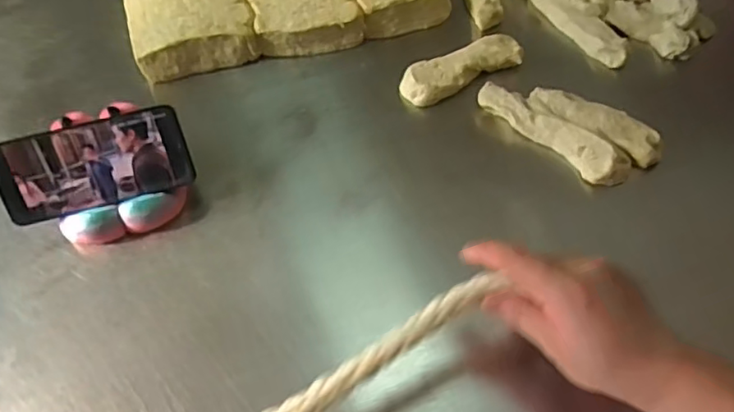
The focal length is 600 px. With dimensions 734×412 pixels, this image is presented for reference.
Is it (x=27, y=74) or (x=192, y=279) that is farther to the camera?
(x=27, y=74)

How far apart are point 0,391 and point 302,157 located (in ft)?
1.051

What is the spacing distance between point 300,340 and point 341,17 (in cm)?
37.2

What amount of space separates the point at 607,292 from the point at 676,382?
7.0 cm

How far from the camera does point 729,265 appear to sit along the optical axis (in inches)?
62.78

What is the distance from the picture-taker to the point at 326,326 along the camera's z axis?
0.509 m

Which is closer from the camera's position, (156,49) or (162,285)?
(162,285)

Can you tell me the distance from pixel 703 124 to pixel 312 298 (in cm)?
135.3

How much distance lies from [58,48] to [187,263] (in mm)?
356

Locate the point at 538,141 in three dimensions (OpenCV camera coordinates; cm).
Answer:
(17.6, -6.6, 60.4)

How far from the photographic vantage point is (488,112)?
632 mm

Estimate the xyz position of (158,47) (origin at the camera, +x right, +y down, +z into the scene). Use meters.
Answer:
(-0.227, -0.173, 0.661)

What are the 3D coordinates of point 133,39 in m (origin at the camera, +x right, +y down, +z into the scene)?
(-0.260, -0.186, 0.679)

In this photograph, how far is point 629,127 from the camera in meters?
0.593

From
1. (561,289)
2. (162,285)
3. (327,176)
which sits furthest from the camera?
(327,176)

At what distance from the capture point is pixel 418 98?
0.643 m

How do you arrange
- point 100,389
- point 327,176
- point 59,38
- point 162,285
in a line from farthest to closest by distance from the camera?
point 59,38 → point 327,176 → point 162,285 → point 100,389

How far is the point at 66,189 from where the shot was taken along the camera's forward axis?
0.546 metres

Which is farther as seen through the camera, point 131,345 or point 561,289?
point 131,345

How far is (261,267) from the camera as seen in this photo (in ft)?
1.780

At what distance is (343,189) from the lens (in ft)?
1.930

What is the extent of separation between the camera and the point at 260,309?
20.40 inches

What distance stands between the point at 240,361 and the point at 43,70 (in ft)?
1.443
